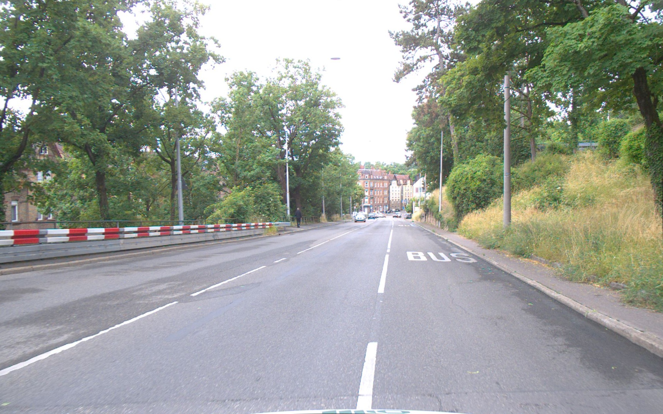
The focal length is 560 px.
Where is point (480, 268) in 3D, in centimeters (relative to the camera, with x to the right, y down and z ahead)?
(412, 177, 1595)

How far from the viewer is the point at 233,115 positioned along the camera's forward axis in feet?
176

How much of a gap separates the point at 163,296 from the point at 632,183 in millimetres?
26976

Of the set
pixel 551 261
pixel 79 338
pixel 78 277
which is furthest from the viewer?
pixel 551 261

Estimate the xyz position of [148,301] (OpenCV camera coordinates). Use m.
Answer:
(-3.04, 1.50, 9.00)

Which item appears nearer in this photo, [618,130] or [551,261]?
[551,261]

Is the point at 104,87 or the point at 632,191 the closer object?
the point at 104,87

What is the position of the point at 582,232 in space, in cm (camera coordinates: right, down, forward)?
(579, 64, 1313)

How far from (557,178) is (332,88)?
37470mm

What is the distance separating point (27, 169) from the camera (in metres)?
18.3

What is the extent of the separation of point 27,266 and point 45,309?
5375 mm

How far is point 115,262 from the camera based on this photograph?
1561 cm

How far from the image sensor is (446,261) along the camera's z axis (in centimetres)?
1794

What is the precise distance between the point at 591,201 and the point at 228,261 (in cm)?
2209

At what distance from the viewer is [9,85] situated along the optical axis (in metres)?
16.1

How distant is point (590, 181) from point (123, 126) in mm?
25527

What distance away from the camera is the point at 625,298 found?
30.3ft

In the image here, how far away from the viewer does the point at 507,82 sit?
81.4 feet

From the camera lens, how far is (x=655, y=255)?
29.6 ft

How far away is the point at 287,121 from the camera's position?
61.1 meters

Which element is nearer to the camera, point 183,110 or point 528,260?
point 528,260

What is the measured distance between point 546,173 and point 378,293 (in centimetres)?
3054

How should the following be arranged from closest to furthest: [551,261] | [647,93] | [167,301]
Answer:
1. [167,301]
2. [551,261]
3. [647,93]
